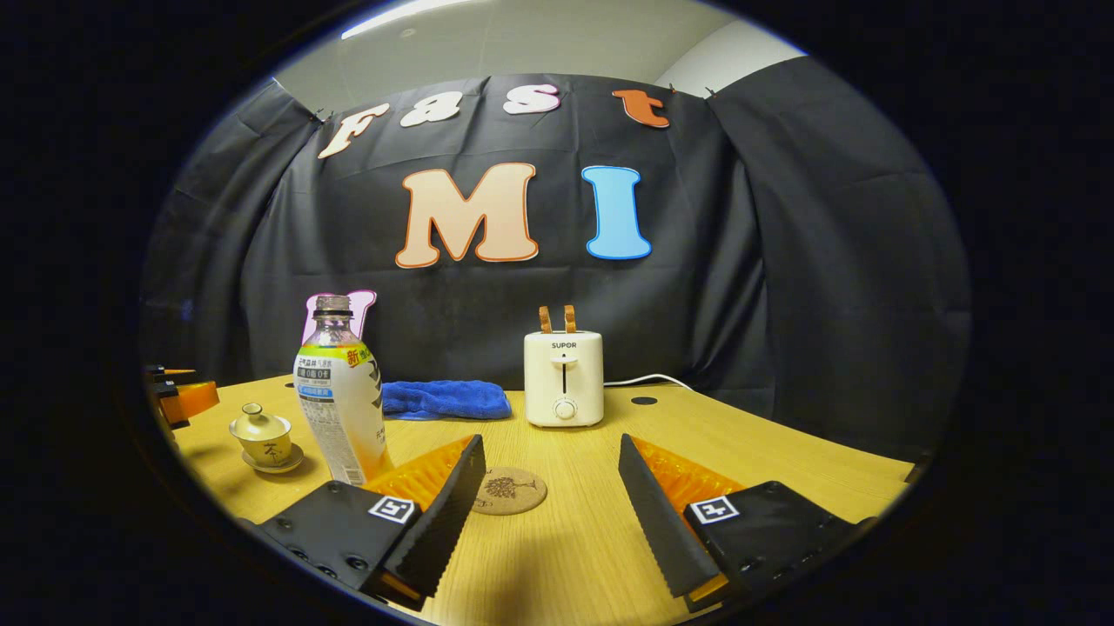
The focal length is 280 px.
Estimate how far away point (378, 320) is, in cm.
77.0
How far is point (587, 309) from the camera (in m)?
0.838
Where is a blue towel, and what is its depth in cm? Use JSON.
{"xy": [439, 398], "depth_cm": 51.5}
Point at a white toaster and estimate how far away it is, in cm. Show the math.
Position in the image: (562, 355)
Opposite edges: (524, 378), (602, 378)
Apparent size = 602 - 524 = 78 px
Actual size: about 12.5 cm
Depth = focal length * actual size / apparent size = 280 * 12.5 / 78 = 44.9 cm
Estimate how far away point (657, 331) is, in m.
0.860
